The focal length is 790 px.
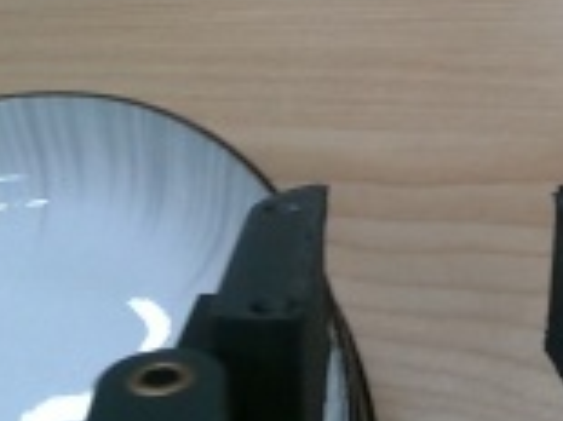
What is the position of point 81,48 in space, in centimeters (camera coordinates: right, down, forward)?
(-6.9, -5.7, 28.9)

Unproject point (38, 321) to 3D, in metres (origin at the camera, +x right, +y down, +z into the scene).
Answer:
(-0.056, 0.026, 0.194)

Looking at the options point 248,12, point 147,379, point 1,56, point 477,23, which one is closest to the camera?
point 147,379

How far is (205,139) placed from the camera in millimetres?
167

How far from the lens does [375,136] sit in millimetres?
225

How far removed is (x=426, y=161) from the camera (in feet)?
0.702

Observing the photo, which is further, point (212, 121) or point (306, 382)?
point (212, 121)

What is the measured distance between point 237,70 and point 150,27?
46mm

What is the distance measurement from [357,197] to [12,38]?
0.162 meters

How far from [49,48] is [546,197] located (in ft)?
0.616

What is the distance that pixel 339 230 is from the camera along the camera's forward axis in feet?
0.685

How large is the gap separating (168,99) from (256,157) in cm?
4.4

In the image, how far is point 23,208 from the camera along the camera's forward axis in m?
0.198

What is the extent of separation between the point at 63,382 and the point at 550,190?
0.415 ft

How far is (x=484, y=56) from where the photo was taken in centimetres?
23.1

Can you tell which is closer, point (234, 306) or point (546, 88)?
point (234, 306)

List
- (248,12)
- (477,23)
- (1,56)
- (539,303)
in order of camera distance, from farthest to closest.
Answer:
(1,56) → (248,12) → (477,23) → (539,303)

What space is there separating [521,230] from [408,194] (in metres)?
0.032

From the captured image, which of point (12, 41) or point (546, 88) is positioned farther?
point (12, 41)

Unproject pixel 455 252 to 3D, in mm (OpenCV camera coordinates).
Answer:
(44, 10, 194)

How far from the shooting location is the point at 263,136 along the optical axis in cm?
23.7

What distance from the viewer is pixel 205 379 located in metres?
0.072

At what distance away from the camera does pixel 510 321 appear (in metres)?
0.179
